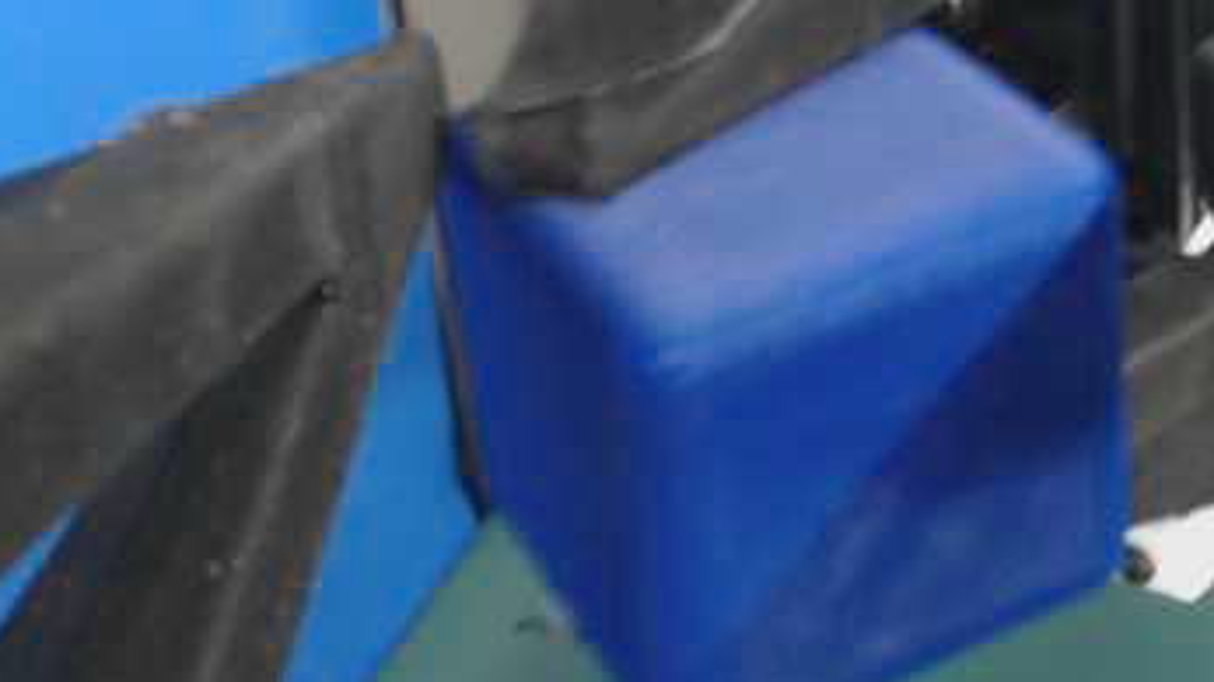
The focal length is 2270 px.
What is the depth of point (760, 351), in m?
0.147
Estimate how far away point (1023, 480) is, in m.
0.165
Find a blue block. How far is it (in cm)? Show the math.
Location: (799, 382)
Edges: (742, 122), (896, 675)
Apparent span = √((896 − 742)² + (675 − 122)²) = 574 px
True span ≈ 4.1 cm
Depth = focal length × true span ÷ apparent span = 2270 × 4.1 ÷ 574 = 16.2 cm
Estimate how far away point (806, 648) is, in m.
0.159
